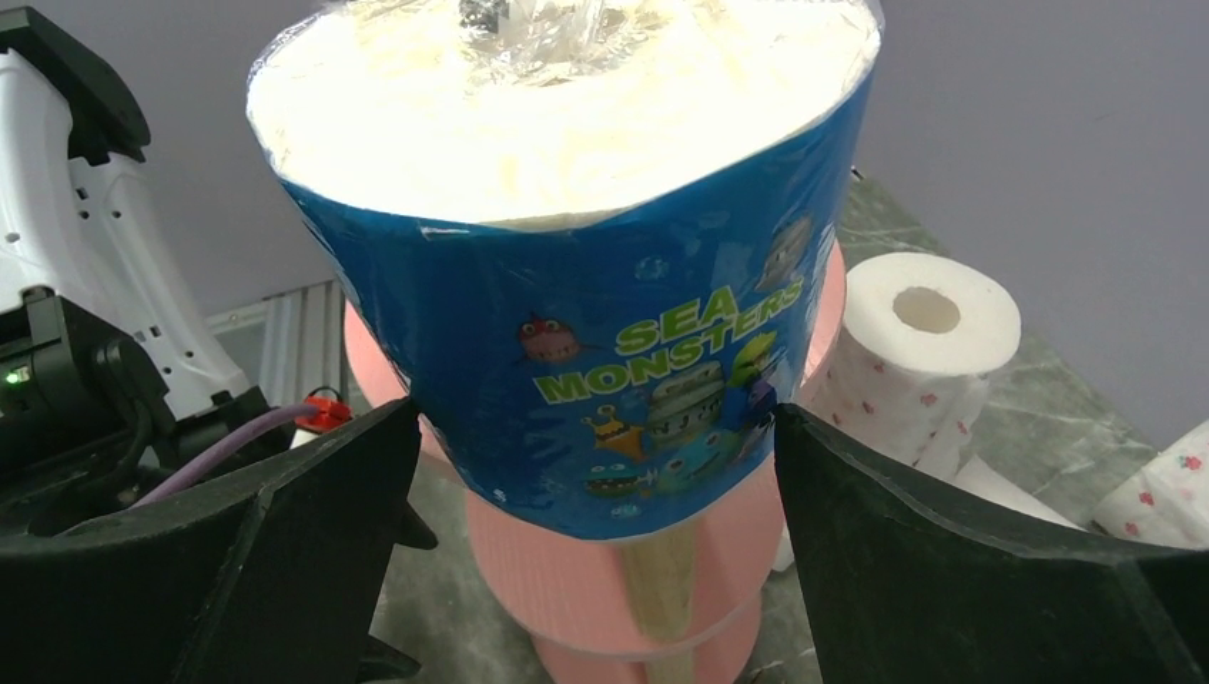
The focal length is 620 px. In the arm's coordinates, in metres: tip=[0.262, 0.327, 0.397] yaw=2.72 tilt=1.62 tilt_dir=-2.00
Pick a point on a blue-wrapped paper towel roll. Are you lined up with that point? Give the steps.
Blue-wrapped paper towel roll: at (576, 250)
Spot straight below the gripper: (591, 416)
Gap right in the image ≈ 0.007 m (measured parallel to the ground, though from here the point appears left of the landing spot)
Gap up in the image ≈ -0.022 m (measured parallel to the ground, though from here the point appears above the landing spot)
Image right, in the arm's axes = (cos(yaw), sin(yaw)) = (cos(2.72), sin(2.72)) = (-0.912, 0.409)
Image up, in the arm's axes = (-sin(yaw), cos(yaw)) = (-0.409, -0.912)
Move = gap right × image right + gap up × image up = 0.007 × (-0.912, 0.409) + (-0.022) × (-0.409, -0.912) = (0.003, 0.023) m
New position = tip + move = (0.262, 0.327) + (0.003, 0.023) = (0.265, 0.350) m
Distance to move = √(0.003² + 0.023²) = 0.023 m
Lined up (within 0.02 m)? 0.023 ≥ 0.02, so no
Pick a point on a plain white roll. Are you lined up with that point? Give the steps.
Plain white roll: at (930, 335)
Spot straight below the gripper: (591, 416)
Gap right in the image ≈ 0.182 m
Gap up in the image ≈ 0.168 m
Image right, in the arm's axes = (cos(yaw), sin(yaw)) = (cos(2.72), sin(2.72)) = (-0.912, 0.409)
Image up, in the arm's axes = (-sin(yaw), cos(yaw)) = (-0.409, -0.912)
Move = gap right × image right + gap up × image up = 0.182 × (-0.912, 0.409) + 0.168 × (-0.409, -0.912) = (-0.235, -0.079) m
New position = tip + move = (0.262, 0.327) + (-0.235, -0.079) = (0.027, 0.248) m
Distance to move = √((-0.235)² + (-0.079)²) = 0.248 m
Lined up (within 0.02 m)? 0.248 ≥ 0.02, so no
